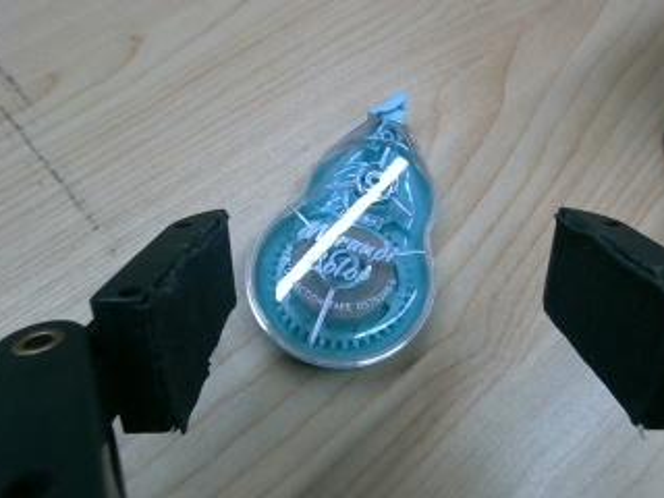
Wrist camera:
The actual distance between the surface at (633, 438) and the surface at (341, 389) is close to 7.9 cm.
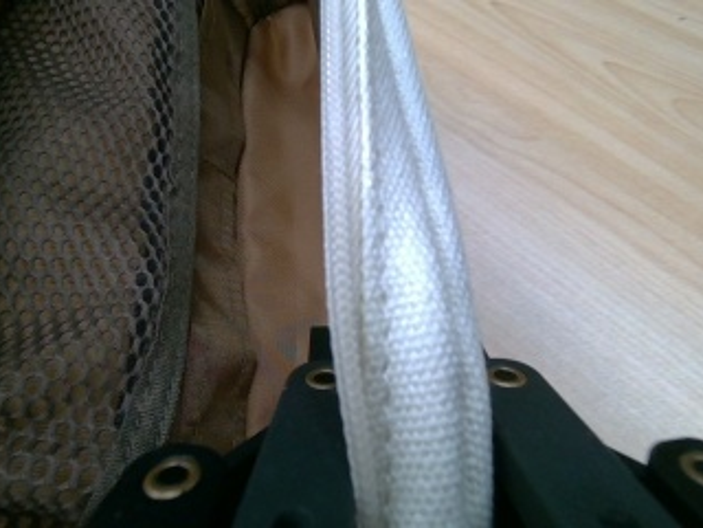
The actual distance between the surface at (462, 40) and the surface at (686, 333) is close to 18.6 cm.
